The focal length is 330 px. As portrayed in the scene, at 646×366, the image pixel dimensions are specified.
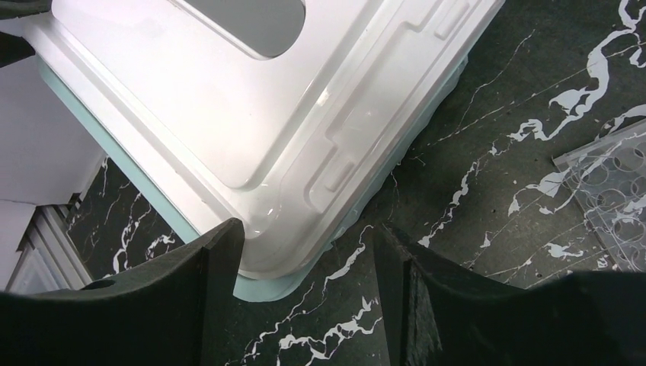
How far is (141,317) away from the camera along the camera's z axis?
0.064 metres

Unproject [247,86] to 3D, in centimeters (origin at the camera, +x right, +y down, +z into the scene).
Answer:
(-3.7, -4.8, 16.0)

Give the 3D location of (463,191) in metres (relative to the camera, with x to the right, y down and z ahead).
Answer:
(0.112, 0.004, 0.264)

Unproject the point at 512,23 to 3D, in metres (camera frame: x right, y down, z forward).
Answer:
(0.145, -0.125, 0.252)

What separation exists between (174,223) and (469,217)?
0.702 feet

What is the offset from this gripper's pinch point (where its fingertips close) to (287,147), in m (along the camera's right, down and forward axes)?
(-0.009, -0.035, 0.001)

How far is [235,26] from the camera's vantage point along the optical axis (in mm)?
164

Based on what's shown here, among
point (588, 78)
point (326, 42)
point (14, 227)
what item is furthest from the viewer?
point (14, 227)

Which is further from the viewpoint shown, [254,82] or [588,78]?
[588,78]

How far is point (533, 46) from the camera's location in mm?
245

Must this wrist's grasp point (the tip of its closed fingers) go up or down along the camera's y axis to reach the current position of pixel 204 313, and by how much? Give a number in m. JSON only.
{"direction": "down", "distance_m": 0.020}

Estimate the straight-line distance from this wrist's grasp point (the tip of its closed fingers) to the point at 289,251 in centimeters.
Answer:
1.4

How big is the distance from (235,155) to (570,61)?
24.5 cm

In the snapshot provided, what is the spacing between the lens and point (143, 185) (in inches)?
7.69

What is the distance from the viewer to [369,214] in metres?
0.296

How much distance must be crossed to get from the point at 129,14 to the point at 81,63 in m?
0.052

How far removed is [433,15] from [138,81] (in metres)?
0.163

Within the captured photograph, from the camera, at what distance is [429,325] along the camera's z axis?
0.072 metres

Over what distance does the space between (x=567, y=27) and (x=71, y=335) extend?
0.317 meters

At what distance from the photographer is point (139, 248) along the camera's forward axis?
42.4 cm

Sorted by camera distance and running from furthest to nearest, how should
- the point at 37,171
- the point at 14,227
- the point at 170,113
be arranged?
the point at 14,227 → the point at 37,171 → the point at 170,113

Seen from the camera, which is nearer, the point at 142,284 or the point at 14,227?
the point at 142,284

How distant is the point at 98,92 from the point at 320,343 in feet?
0.891

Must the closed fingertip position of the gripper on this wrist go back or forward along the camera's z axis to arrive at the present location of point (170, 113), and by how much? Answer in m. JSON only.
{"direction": "forward", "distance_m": 0.031}

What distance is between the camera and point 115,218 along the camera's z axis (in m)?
0.445

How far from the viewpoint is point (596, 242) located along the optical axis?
0.746 feet

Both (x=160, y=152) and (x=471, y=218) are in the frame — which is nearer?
(x=160, y=152)
